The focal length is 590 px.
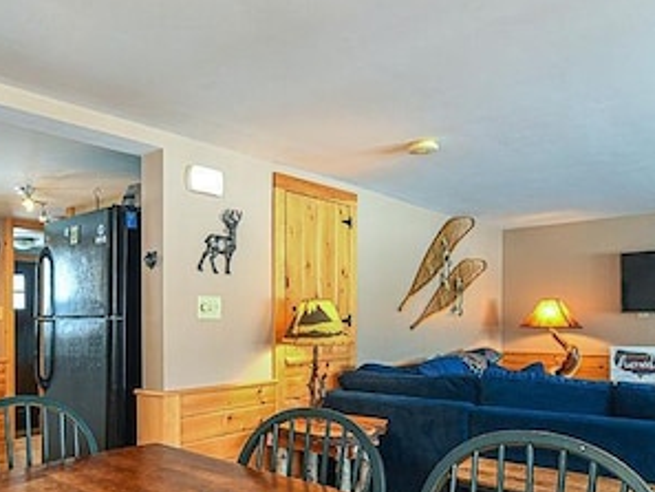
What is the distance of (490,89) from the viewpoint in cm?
277

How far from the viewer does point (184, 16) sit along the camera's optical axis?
1.93m

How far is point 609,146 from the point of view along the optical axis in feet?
12.5

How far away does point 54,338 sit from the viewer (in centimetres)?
330

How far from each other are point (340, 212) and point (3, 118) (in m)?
2.42

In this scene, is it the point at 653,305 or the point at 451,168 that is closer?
the point at 451,168

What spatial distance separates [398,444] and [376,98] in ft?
5.92

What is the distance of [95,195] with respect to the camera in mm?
4394

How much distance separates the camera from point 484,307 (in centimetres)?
670

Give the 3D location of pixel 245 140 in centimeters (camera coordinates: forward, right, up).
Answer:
(325, -46, 55)

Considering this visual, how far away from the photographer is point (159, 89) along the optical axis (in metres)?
2.48

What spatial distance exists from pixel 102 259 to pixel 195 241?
20.4 inches

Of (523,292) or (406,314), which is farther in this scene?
(523,292)

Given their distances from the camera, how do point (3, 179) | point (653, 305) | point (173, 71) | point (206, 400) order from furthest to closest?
point (653, 305) > point (3, 179) > point (206, 400) > point (173, 71)

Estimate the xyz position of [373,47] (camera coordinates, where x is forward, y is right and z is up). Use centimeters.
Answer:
(227, 13, 68)

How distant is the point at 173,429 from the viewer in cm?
280

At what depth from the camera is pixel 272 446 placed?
1802mm

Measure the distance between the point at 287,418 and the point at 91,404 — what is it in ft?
5.77

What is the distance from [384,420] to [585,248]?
4037 millimetres

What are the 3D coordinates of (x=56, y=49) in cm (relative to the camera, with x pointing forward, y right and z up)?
(206, -97, 69)

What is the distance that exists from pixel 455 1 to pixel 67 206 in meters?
3.71

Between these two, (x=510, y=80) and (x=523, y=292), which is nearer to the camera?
(x=510, y=80)

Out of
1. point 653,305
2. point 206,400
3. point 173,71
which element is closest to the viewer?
point 173,71
